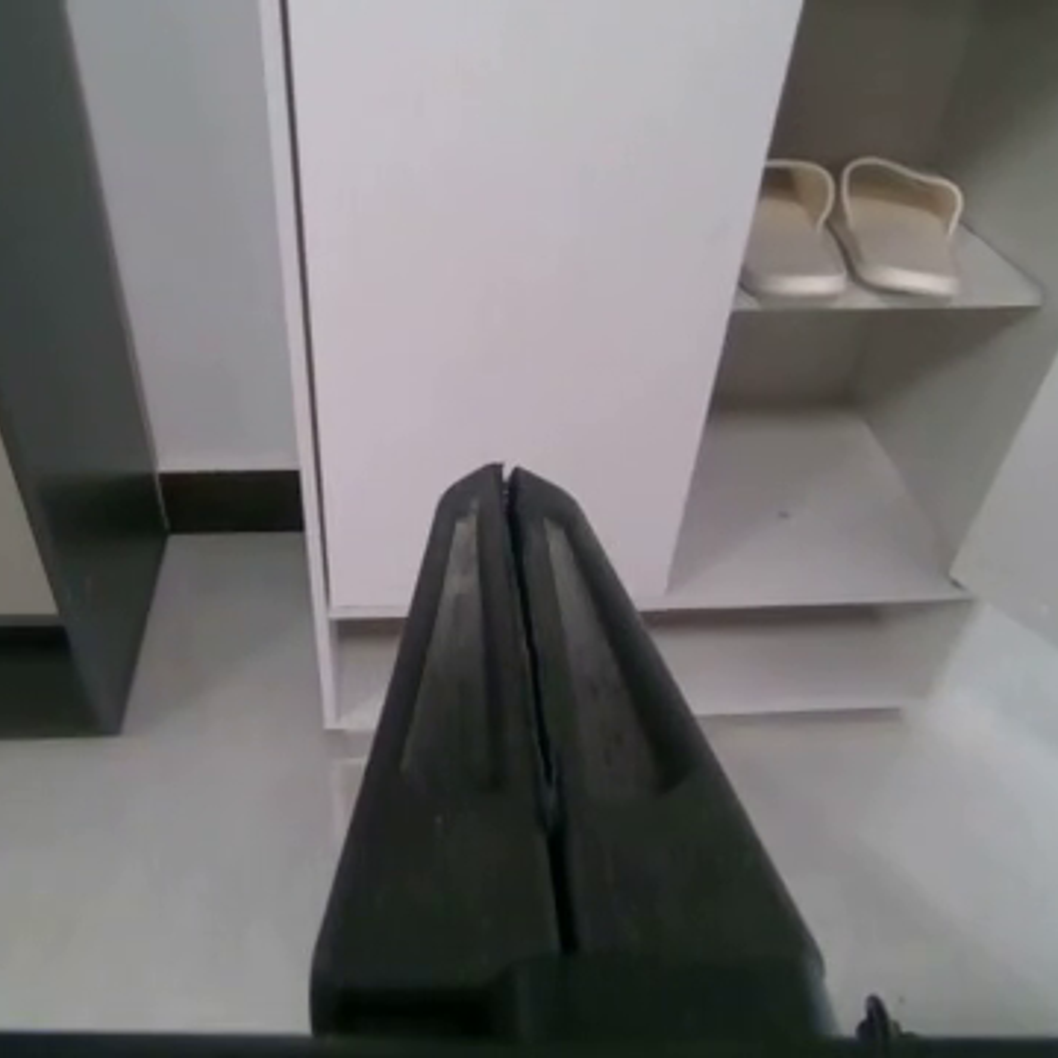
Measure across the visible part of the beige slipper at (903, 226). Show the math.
Physical size ≈ 7.3 cm
Edge pixels: (832, 219), (952, 232)
Size in pixels = √((952 − 832)² + (232 − 219)²) = 121 px
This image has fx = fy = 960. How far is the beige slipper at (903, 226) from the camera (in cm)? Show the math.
Distance from the camera = focal length × physical size ÷ size in pixels = 960 × 7.3 ÷ 121 = 57.9 cm
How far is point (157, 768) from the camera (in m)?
0.665
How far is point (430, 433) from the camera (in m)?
0.531
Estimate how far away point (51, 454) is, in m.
0.568
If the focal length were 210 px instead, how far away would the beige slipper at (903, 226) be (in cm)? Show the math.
Distance from the camera = focal length × physical size ÷ size in pixels = 210 × 7.3 ÷ 121 = 12.7 cm
